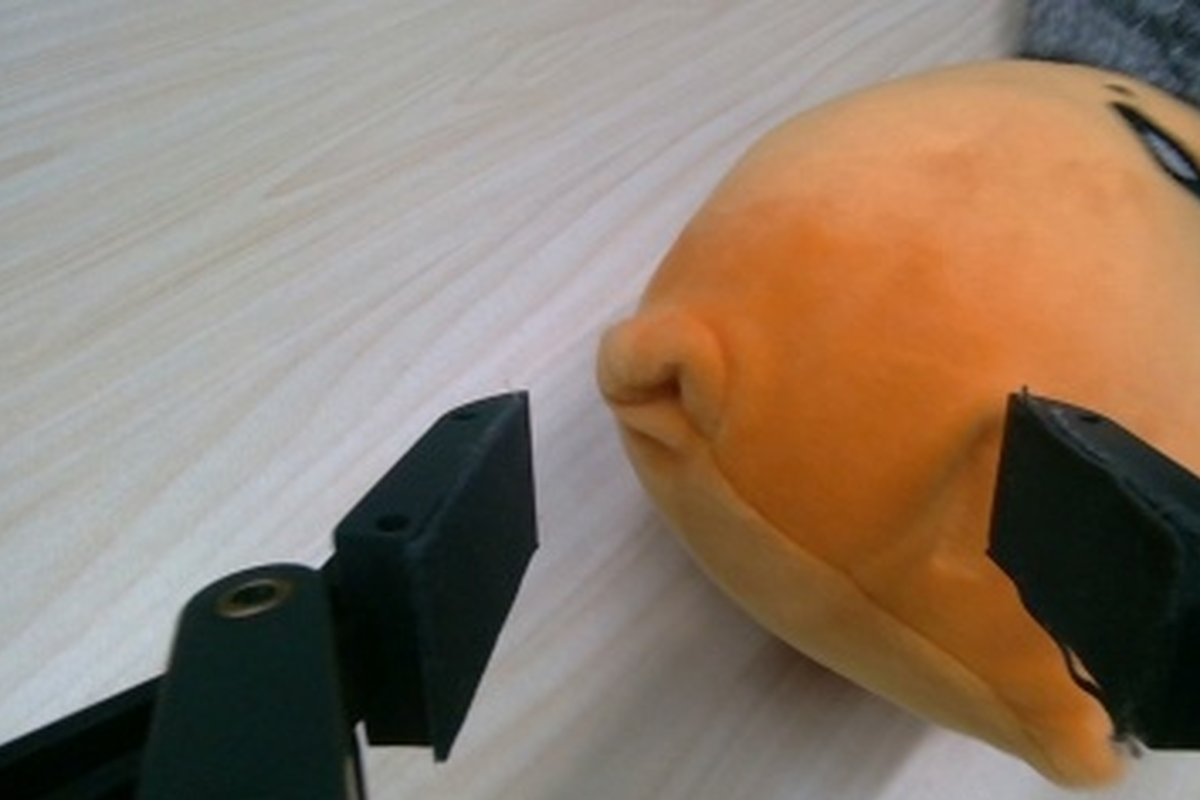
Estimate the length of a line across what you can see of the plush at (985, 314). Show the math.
Real span ≈ 12.8 cm
Edges: (809, 653), (1111, 76)
Span in the image = √((1111 − 809)² + (653 − 76)²) = 651 px
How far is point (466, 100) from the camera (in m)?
0.26
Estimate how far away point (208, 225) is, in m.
0.22
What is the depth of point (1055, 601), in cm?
8.5
